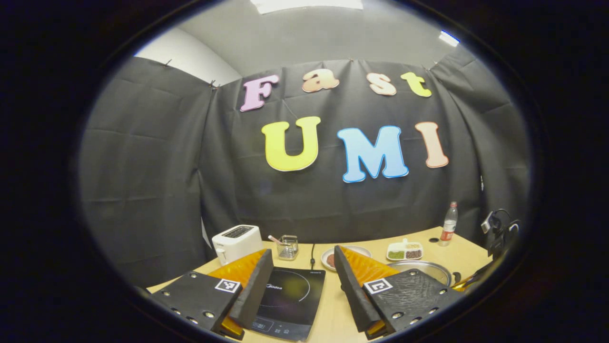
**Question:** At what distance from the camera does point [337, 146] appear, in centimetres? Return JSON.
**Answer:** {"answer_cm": 79.3}

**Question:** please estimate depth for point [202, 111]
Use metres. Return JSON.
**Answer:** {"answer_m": 0.944}

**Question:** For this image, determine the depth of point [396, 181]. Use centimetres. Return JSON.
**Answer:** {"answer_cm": 71.5}

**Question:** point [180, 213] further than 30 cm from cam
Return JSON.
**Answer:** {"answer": true}

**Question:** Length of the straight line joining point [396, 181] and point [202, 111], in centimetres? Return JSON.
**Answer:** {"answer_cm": 148.2}

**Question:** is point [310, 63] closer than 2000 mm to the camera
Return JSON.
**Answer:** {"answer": true}

